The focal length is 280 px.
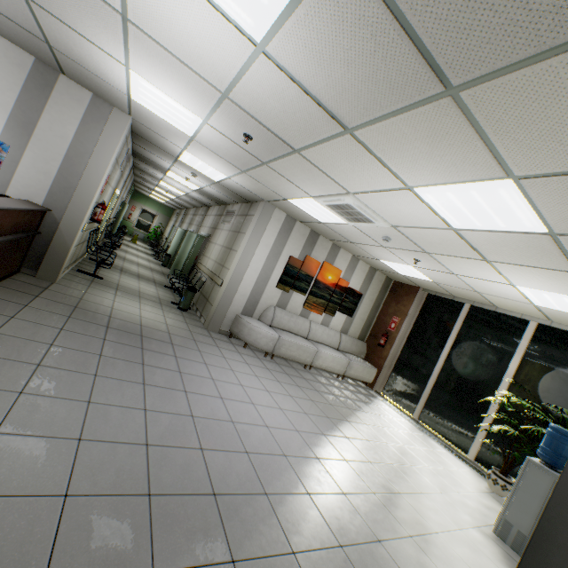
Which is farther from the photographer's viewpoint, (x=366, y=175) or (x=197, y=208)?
(x=197, y=208)

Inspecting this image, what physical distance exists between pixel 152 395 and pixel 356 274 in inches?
256

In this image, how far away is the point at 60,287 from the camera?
5.02 meters

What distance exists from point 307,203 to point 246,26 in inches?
136

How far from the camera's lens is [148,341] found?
4508 millimetres

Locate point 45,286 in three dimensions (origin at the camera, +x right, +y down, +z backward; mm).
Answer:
(-4022, 37, -4793)

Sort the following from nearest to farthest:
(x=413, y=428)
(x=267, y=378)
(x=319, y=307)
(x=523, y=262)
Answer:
(x=523, y=262)
(x=267, y=378)
(x=413, y=428)
(x=319, y=307)

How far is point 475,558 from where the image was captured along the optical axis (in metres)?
2.92

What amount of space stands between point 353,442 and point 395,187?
366 centimetres

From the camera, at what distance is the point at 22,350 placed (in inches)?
114

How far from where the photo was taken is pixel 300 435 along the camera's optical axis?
12.4ft

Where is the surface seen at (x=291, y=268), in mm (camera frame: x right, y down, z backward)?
(192, -396, -7234)

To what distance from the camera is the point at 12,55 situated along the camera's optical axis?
431 centimetres

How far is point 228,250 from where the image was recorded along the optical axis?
7539 millimetres

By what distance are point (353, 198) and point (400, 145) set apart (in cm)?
156

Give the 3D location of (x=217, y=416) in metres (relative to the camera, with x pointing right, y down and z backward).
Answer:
(-0.77, 1.55, -3.32)

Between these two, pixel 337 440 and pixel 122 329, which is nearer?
pixel 337 440

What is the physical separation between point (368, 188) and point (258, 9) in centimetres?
224

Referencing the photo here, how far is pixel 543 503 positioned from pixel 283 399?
11.1 ft

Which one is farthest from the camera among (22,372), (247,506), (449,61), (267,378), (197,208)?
(197,208)

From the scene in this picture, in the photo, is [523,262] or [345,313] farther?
[345,313]

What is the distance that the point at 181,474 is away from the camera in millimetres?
2287

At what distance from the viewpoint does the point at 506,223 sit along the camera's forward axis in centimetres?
297
